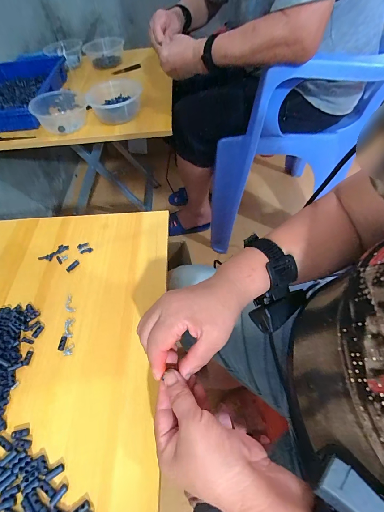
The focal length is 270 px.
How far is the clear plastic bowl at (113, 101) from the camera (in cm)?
68.7
